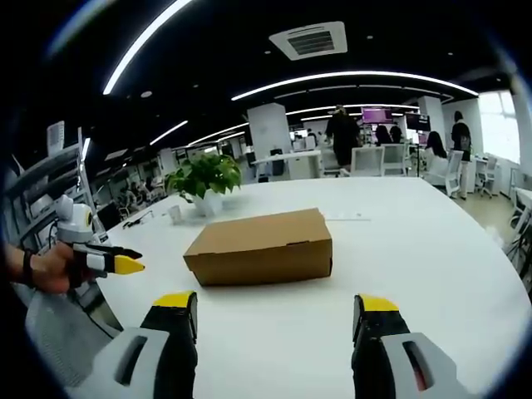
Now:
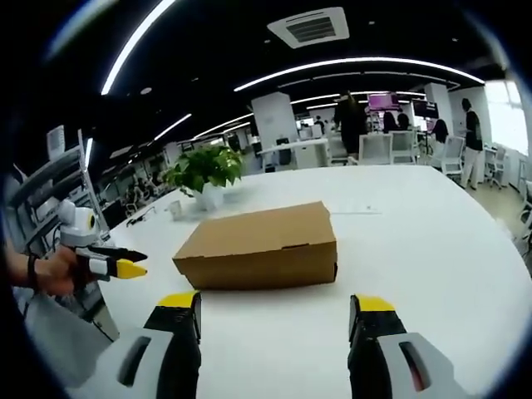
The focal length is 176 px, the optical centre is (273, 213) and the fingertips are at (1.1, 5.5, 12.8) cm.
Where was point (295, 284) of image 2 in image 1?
[293, 279]
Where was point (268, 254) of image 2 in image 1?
[271, 251]
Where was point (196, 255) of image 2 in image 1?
[207, 252]
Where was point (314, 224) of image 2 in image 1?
[311, 227]
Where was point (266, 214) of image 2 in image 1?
[266, 218]
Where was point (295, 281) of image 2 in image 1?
[293, 276]
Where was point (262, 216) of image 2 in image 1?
[263, 220]
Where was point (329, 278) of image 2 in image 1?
[325, 272]
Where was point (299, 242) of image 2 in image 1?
[300, 240]
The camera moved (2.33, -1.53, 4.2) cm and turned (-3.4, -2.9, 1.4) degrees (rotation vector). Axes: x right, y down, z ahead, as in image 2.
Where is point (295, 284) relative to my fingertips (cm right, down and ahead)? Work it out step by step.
Match in image 1: (293, 279)
Lens distortion: small
Without the rotation = (293, 279) rotated by (3.4, 2.9, -1.4) degrees = (303, 267)
Shift in y = 267 - 284 = -17 px
Pixels from centre = 267 - 213 = 54 px
Depth = (focal length * move down - pixels from centre * move ahead) / shift = (176 * (-1.53) - 54 * 4.2) / (-17) = (-269.28 - 226.8) / (-17) = -496.08 / (-17) = 29.2 cm
Right of the camera ≈ 3.8 cm
Down from the camera ≈ 12.6 cm
From the fingertips = (right, down, depth) - fingertips = (3.8, 12.6, 29.2) - (1.1, 5.5, 12.8) = (2.7, 7.1, 16.4) cm
Would the fingertips close on that exact spot? no
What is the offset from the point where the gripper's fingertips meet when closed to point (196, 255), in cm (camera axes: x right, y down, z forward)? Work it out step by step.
Match in image 1: (207, 252)
Lens distortion: too large to triangulate
Depth by eye ≈ 28.2 cm
Right of the camera ≈ -13.6 cm
Down from the camera ≈ 7.4 cm
From the fingertips = (right, down, depth) - fingertips = (-13.6, 7.4, 28.2) - (1.1, 5.5, 12.8) = (-14.7, 1.9, 15.4) cm
Would the fingertips close on that exact spot? no
